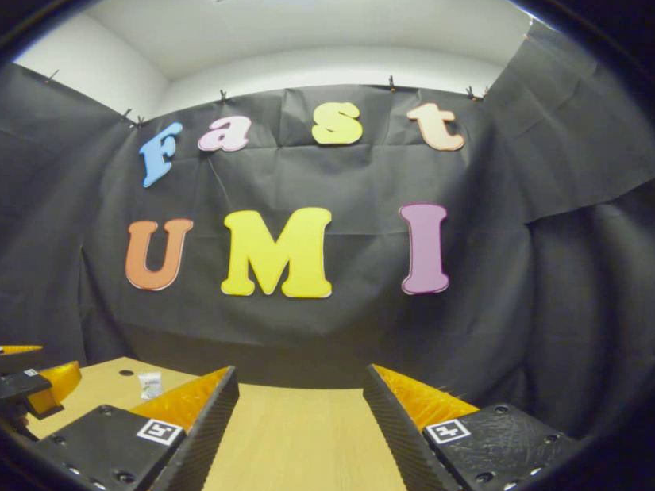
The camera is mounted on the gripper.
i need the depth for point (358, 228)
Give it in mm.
Around 742mm.
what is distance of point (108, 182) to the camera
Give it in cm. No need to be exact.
Around 88cm.
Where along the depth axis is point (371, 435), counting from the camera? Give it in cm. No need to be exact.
Around 44cm.
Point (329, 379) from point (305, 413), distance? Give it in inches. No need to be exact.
Around 6in.
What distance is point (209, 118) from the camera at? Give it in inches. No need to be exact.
Around 38in.
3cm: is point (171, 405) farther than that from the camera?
Yes.
